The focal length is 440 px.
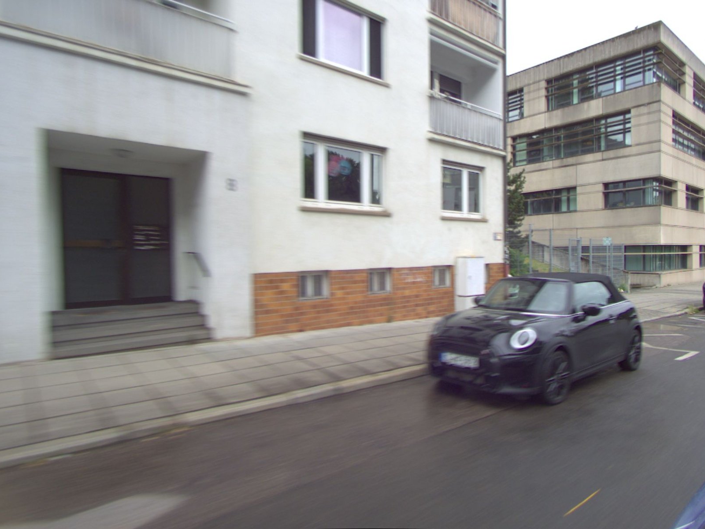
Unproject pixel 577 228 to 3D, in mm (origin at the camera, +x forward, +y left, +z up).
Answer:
(30849, -16304, 2538)

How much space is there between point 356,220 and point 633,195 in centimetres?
3384

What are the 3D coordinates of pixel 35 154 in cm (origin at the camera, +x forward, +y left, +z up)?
(581, 406, 136)

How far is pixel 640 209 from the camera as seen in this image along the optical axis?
90.3ft

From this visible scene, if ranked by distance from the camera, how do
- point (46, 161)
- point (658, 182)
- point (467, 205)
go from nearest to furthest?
point (46, 161), point (467, 205), point (658, 182)

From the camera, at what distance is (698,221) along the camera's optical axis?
30951 millimetres

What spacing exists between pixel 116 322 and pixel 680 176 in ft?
112

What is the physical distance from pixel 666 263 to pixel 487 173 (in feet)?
75.1

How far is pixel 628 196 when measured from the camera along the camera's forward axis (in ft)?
113

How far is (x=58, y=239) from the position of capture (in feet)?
22.8

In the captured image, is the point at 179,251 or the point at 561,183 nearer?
the point at 179,251

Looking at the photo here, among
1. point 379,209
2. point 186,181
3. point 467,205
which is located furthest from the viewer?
point 467,205

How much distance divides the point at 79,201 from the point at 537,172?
32456 millimetres

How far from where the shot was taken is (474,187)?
42.2ft

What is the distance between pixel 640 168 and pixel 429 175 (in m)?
24.4

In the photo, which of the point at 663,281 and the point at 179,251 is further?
the point at 663,281

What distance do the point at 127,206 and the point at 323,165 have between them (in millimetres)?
3564

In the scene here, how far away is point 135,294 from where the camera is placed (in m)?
7.93

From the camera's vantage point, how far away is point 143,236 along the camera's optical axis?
25.8 ft

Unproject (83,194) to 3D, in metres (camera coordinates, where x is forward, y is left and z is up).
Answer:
(7.32, 4.36, 1.09)

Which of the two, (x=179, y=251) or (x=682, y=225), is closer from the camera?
(x=179, y=251)

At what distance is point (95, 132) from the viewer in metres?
6.20

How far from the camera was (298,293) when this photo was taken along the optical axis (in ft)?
33.1
